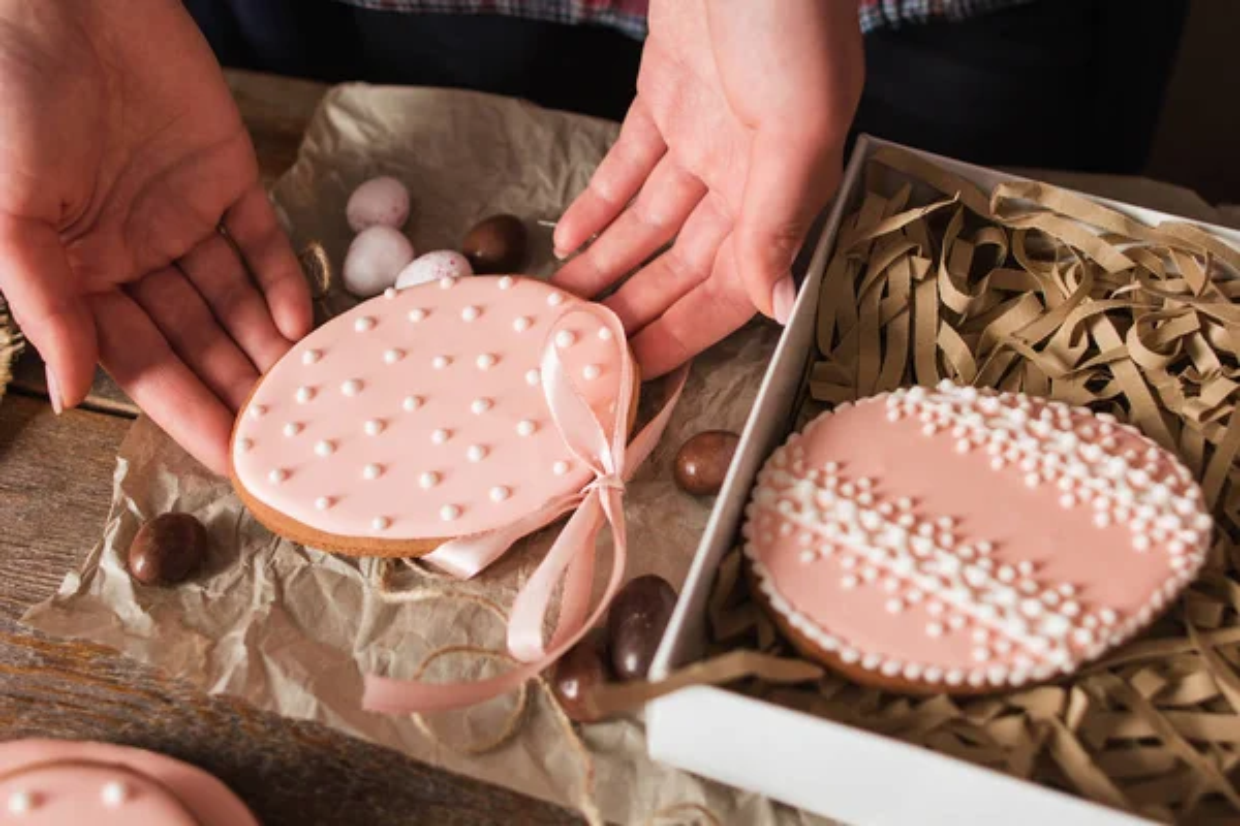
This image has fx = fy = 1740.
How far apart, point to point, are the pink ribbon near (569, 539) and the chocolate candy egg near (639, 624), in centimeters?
3.1 cm
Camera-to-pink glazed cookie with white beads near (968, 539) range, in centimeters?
42.3 cm
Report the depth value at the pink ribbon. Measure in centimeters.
45.1 cm
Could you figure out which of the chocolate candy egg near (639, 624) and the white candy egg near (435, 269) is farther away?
the white candy egg
